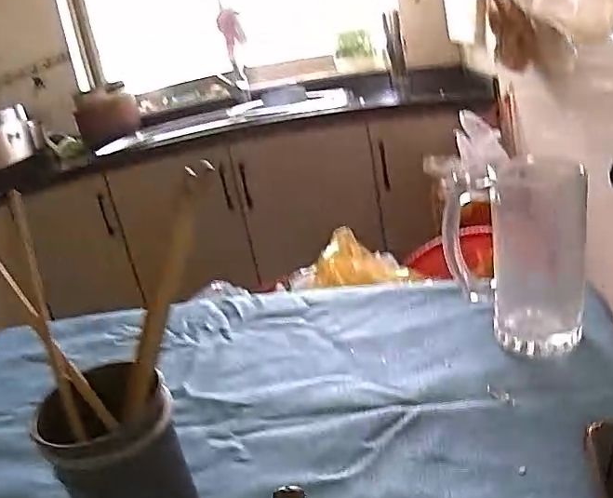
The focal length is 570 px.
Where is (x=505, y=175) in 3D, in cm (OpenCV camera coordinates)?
(15.4, -6.4, 43.1)

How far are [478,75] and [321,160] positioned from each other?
535mm

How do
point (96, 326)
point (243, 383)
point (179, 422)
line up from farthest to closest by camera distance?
point (96, 326) → point (243, 383) → point (179, 422)

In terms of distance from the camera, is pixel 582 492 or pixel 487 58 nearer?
pixel 582 492

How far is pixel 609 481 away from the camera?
11.54 inches

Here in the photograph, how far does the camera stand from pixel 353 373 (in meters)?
0.459

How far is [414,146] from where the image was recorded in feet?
4.725

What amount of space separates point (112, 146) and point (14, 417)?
1.348 metres

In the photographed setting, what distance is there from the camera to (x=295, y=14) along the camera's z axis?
1954mm

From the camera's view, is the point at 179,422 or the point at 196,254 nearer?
the point at 179,422

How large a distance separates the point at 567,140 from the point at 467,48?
0.904 m

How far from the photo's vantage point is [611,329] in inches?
18.36

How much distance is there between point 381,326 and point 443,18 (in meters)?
1.520

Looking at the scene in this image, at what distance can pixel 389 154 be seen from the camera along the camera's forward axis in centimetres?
145.7

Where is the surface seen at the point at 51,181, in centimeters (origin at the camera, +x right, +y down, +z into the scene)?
(-73.8, -23.6, 157.8)

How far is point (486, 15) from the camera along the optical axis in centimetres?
94.8

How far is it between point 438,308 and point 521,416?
178mm

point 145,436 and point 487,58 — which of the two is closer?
point 145,436

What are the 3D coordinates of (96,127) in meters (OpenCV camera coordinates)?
(-0.699, -0.450, 1.852)

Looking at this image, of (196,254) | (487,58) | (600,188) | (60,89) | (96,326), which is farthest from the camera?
(60,89)

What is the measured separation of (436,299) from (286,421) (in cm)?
22.2

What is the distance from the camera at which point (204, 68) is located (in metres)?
2.071

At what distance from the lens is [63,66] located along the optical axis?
6.498 ft
